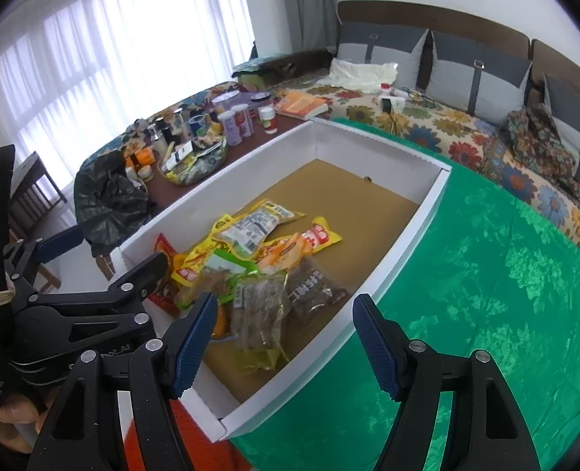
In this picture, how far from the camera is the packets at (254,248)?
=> 371 mm
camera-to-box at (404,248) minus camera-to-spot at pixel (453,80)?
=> -550 mm
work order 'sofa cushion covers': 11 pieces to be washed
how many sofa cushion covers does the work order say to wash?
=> the work order says 11 pieces.
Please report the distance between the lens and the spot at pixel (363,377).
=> 251 mm
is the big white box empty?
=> no, it has packets in it
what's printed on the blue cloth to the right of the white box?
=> that cloth is actually green, and it looks plain.
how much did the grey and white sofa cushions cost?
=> can't tell from the photo
